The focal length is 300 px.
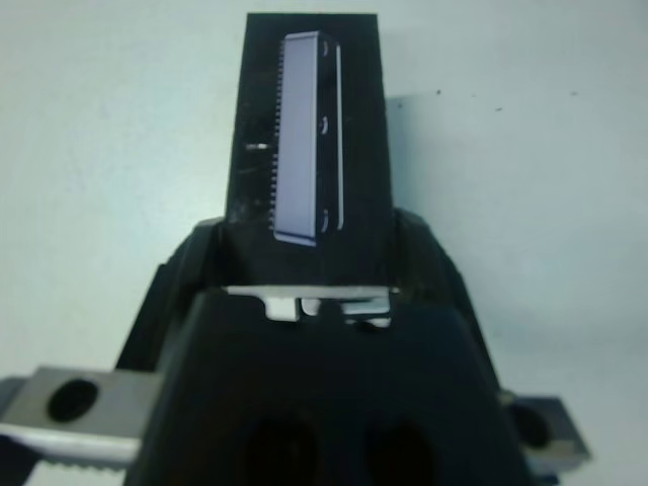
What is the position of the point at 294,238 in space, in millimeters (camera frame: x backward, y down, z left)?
(-98, -2, 5)

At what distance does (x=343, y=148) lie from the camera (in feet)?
0.34

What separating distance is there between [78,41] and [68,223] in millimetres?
151

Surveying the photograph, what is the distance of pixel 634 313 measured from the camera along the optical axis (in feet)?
0.45

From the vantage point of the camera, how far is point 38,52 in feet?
0.80

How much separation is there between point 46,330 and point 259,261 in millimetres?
213

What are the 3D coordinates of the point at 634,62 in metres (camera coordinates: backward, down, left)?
(-0.146, -0.097, -0.172)

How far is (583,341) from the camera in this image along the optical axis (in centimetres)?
14.0

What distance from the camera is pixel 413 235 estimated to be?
3.69 inches

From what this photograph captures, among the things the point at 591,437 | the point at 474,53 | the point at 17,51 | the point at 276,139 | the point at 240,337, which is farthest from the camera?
the point at 17,51

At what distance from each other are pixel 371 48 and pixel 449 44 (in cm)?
8.6

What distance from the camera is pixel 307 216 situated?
0.10 metres

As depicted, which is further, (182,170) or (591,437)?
(182,170)

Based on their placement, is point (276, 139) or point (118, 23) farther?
point (118, 23)

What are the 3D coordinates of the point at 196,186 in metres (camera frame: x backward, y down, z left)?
(-0.194, -0.038, 0.073)

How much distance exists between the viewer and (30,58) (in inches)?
9.66

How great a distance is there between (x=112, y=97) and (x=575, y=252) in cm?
30.7

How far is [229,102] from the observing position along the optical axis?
0.20 meters

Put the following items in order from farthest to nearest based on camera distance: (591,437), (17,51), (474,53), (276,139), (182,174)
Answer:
(17,51), (182,174), (474,53), (591,437), (276,139)

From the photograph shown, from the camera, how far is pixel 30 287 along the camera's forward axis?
0.22m

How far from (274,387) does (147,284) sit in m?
0.18

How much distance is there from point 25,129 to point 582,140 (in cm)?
38.2
